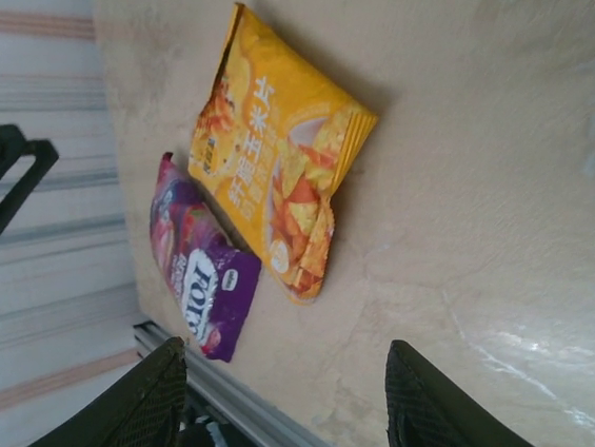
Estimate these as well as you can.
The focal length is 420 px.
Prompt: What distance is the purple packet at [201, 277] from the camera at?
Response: The depth is 12.9 inches.

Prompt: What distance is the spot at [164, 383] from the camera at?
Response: The depth is 3.2 inches.

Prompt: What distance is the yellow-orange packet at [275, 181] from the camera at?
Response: The depth is 9.6 inches.

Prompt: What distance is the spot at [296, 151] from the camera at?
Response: The depth is 8.6 inches.

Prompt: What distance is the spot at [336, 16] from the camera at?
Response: The depth is 8.2 inches.

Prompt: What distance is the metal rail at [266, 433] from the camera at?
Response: The depth is 14.0 inches.

